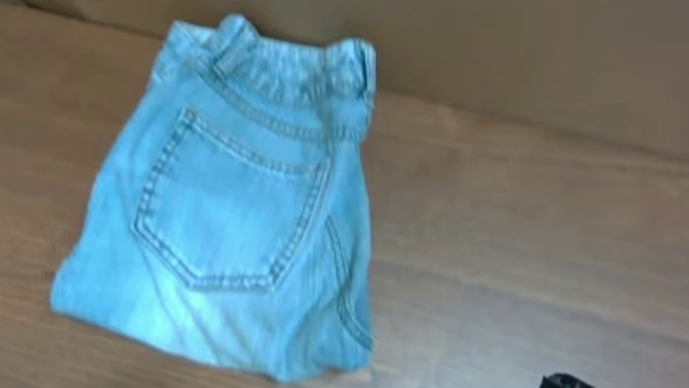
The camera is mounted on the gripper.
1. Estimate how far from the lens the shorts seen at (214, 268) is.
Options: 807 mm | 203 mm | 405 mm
405 mm
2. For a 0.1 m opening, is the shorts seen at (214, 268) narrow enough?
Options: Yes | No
No
